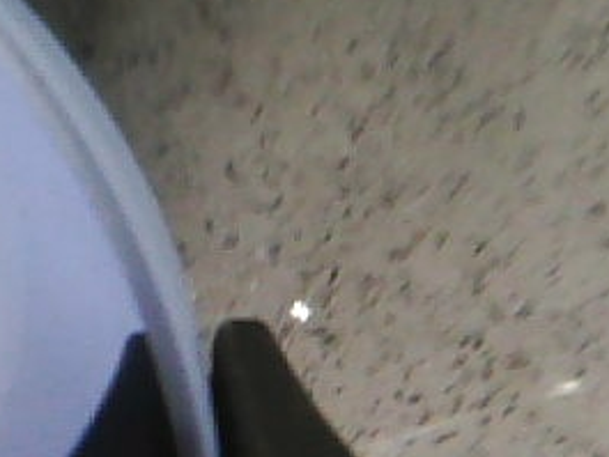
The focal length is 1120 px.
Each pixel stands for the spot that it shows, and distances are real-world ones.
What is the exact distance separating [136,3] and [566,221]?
9.7 cm

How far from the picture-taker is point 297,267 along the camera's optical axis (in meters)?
0.229

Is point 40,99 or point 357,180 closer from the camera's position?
point 40,99

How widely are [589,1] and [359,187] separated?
2.32 inches

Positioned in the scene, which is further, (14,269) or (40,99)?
(14,269)

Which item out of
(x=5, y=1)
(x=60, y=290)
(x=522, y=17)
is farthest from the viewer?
(x=522, y=17)

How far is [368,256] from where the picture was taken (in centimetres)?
22.9

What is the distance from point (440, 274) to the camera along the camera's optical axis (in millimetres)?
229

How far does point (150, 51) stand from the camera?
0.229 meters

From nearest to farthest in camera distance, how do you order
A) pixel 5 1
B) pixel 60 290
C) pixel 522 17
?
pixel 5 1 < pixel 60 290 < pixel 522 17

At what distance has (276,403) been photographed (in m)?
0.098

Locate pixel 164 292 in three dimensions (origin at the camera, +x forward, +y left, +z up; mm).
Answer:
(105, 13, -6)

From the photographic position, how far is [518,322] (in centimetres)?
22.9

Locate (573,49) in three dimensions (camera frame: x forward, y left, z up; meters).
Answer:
(0.227, -0.053, 0.036)

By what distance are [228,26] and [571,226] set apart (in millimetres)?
79

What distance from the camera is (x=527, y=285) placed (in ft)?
0.749

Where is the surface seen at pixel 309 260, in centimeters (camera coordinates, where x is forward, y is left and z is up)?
(22.9, -0.1, -0.6)

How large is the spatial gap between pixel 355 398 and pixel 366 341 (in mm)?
11

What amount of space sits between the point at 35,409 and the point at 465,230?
0.110 m

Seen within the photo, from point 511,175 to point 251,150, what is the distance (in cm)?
5.2

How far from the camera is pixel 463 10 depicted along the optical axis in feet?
0.748

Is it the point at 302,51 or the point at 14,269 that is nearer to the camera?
the point at 14,269

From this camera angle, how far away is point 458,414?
0.751 ft
